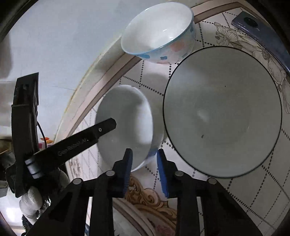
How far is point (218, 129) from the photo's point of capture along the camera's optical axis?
113 millimetres

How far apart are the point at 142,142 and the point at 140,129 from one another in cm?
2.0

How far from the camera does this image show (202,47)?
121 millimetres

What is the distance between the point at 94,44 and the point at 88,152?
27.8cm

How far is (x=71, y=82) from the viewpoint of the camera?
230mm

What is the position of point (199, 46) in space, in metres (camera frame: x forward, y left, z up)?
(0.124, -0.081, 0.114)

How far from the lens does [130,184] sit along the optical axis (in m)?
0.189

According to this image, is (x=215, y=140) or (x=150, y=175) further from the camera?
(x=150, y=175)

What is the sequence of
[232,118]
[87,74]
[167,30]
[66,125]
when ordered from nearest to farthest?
[232,118] → [167,30] → [87,74] → [66,125]

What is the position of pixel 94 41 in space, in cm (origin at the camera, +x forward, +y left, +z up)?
(15.8, 9.8, 15.8)

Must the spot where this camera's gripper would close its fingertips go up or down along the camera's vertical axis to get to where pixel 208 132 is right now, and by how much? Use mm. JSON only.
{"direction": "up", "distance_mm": 26}

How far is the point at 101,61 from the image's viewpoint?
20.2 centimetres

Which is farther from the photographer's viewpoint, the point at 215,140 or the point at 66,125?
the point at 66,125

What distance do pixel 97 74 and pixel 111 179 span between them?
240 millimetres

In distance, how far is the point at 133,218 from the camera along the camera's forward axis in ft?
0.468

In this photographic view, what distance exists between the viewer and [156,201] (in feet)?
0.508

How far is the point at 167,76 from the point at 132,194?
0.714 ft

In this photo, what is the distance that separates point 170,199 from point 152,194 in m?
0.033

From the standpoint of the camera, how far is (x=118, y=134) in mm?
183

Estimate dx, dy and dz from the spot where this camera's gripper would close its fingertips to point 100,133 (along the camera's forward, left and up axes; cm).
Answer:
(2.6, 6.6, 2.2)

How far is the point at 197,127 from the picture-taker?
5.04 inches

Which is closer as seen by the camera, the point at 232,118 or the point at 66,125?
the point at 232,118

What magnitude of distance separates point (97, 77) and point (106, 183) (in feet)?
0.810

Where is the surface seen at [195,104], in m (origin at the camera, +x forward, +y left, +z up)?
(0.130, -0.063, 0.023)

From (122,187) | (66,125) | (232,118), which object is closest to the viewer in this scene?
(122,187)

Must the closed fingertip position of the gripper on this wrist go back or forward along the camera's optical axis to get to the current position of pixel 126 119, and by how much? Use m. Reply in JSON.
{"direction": "forward", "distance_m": 0.050}

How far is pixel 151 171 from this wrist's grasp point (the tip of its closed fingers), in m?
0.053
